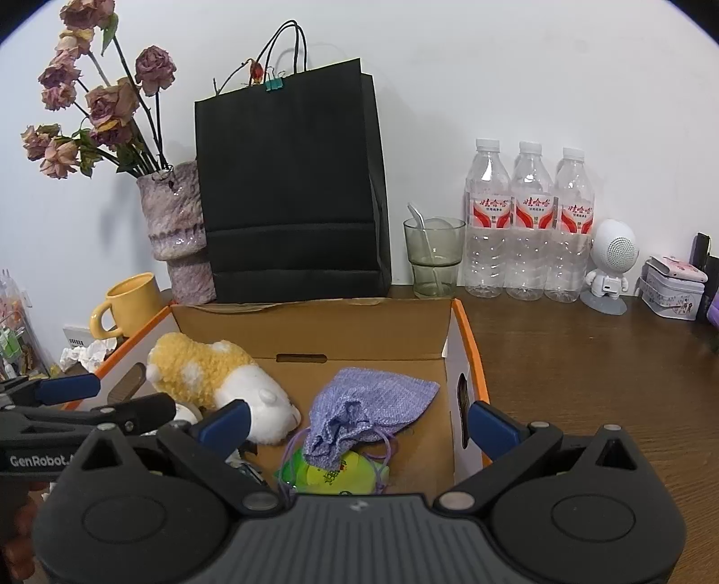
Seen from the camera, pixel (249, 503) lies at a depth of 5.4 centimetres.
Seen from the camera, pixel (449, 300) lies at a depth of 30.8 centimetres.
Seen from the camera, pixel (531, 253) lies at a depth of 41.4 centimetres.
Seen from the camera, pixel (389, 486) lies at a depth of 21.7 centimetres.
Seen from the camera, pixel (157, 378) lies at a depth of 22.0 centimetres.
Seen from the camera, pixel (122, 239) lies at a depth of 63.3 centimetres.
